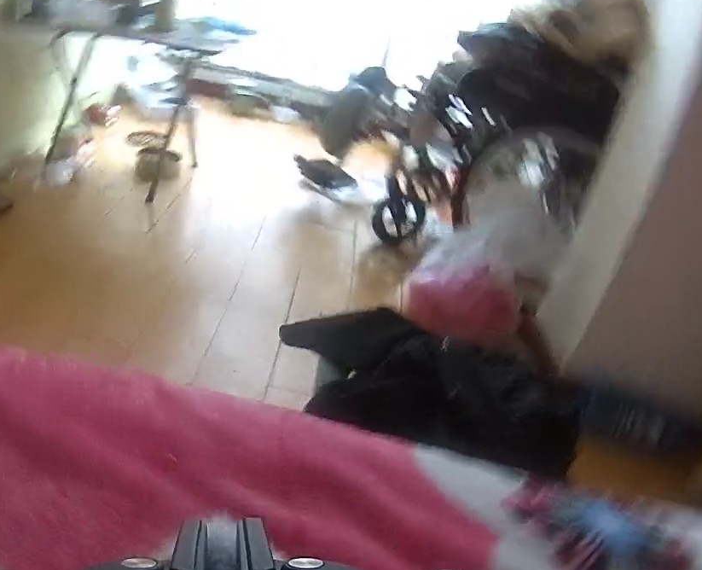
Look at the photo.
The z-distance from the camera to the point at (x=134, y=77) is 2.34 meters.
The point at (x=685, y=8) has a depth from the camera of 1.08 meters.
Measured from the camera, the point at (x=116, y=191) is 1.76 meters away.
In camera coordinates, the point at (x=231, y=241) has a depth of 1.68 meters.
